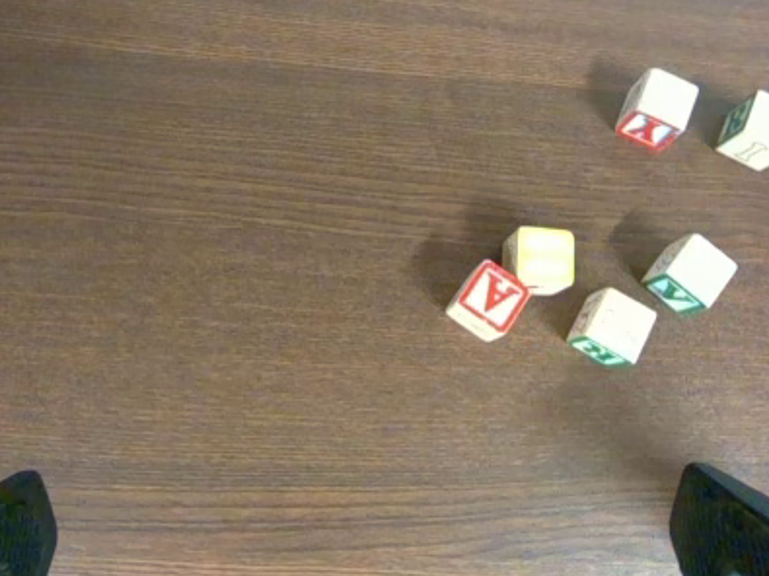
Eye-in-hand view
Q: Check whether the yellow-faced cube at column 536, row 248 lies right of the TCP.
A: Yes
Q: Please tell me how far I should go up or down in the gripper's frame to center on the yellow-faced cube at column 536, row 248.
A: 2.4 in down
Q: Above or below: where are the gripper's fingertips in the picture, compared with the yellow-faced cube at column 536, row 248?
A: Below
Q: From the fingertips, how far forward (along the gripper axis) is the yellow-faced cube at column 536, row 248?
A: 9.4 in
